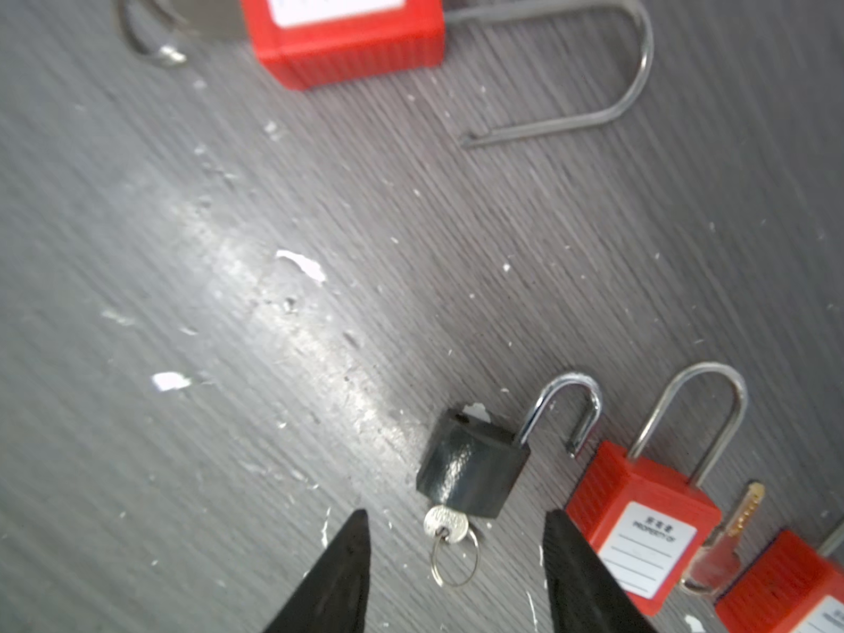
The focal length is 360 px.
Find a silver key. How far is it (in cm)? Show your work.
Position in the image: (446, 522)
Edge pixels: (425, 516), (467, 532)
Size in pixels = √((467 - 425)² + (532 - 516)²) = 45 px
Physical size ≈ 1.8 cm
Distance = focal length × physical size / size in pixels = 360 × 1.8 / 45 = 14.4 cm
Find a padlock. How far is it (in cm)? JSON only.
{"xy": [794, 597], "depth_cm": 13.4}
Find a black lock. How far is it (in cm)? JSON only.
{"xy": [478, 455], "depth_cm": 11.9}
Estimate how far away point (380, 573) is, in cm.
14.3
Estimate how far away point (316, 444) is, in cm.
12.9
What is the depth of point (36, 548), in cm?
13.5
